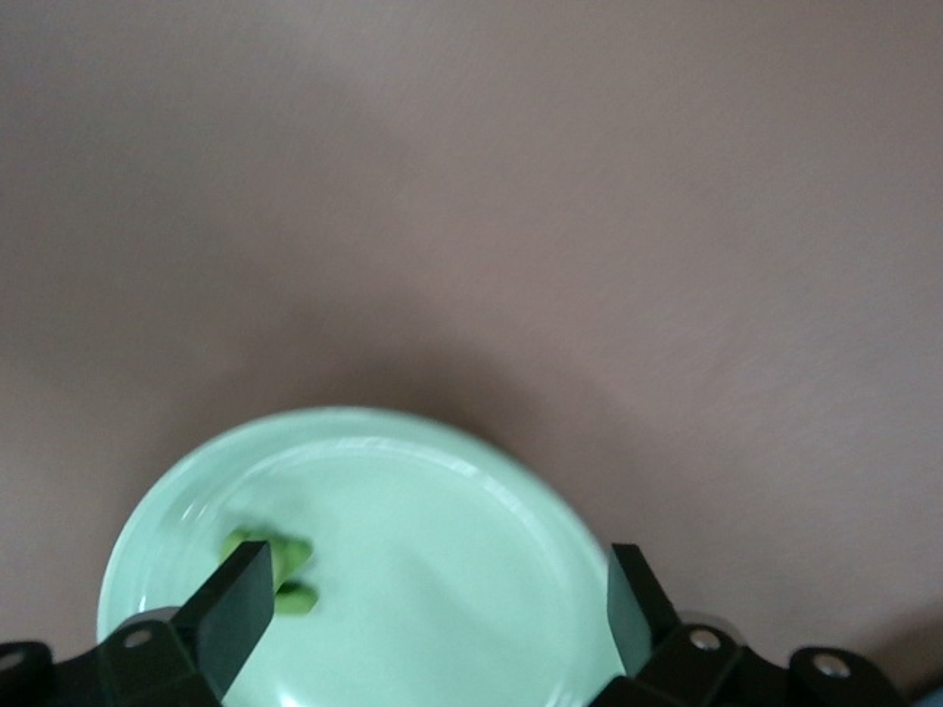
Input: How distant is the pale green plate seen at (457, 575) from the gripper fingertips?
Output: approx 6 centimetres
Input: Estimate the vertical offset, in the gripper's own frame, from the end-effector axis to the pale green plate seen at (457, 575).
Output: 3 centimetres down
